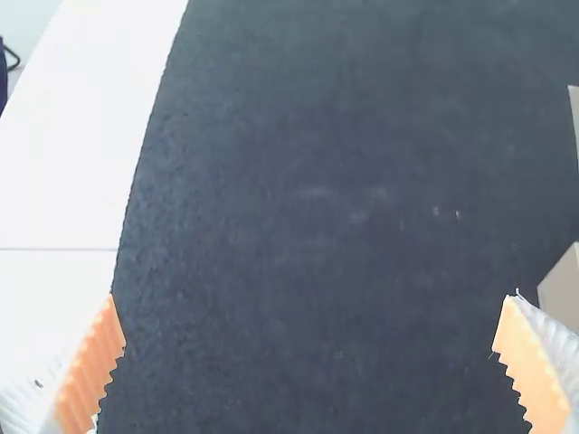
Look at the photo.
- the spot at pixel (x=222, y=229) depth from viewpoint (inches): 17.2
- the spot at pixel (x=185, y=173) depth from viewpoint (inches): 18.4
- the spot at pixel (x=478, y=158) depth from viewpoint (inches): 18.4
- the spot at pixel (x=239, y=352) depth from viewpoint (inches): 15.0
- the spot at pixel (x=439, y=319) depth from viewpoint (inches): 15.3
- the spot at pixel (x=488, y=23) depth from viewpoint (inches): 23.0
